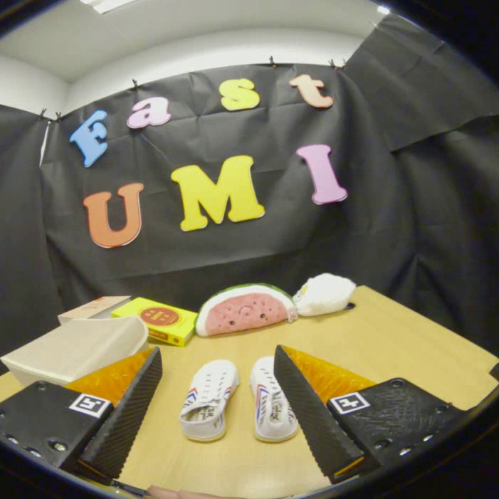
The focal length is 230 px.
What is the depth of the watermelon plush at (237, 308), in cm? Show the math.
Real size ≈ 26.9 cm
Edge pixels: (197, 315), (292, 300)
Size in the image = √((292 − 197)² + (315 − 300)²) = 96 px
Distance = focal length × real size ÷ size in the image = 230 × 26.9 ÷ 96 = 64.4 cm
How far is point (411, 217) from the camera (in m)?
0.78
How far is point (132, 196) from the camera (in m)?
0.97
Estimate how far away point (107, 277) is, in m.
0.97
